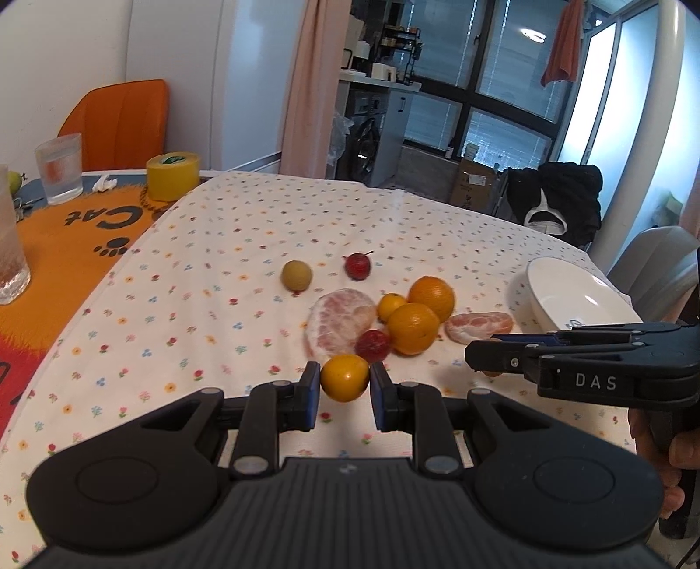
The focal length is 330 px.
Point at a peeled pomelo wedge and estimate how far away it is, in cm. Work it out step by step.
Pixel: (346, 313)
Opposite edges: (311, 308), (357, 338)
Span in pixels = √((357 − 311)² + (338 − 308)²) = 55 px
Real span ≈ 4.1 cm
Distance = focal length × real span ÷ span in pixels = 330 × 4.1 ÷ 55 = 24.6 cm
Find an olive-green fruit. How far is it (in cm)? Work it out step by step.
Pixel: (297, 273)
Opposite edges: (290, 290), (302, 261)
Span in pixels = √((302 − 290)² + (290 − 261)²) = 31 px
Real span ≈ 2.6 cm
Distance = focal length × real span ÷ span in pixels = 330 × 2.6 ÷ 31 = 27.7 cm
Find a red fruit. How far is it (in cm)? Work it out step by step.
Pixel: (372, 346)
Opposite edges: (359, 336), (386, 355)
Span in pixels = √((386 − 359)² + (355 − 336)²) = 33 px
Real span ≈ 2.4 cm
Distance = focal length × real span ÷ span in pixels = 330 × 2.4 ÷ 33 = 24.0 cm
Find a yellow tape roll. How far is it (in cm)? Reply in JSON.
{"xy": [173, 172], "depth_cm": 37.1}
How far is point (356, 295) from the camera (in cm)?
26.8
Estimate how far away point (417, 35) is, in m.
2.023
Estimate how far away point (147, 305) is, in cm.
23.2
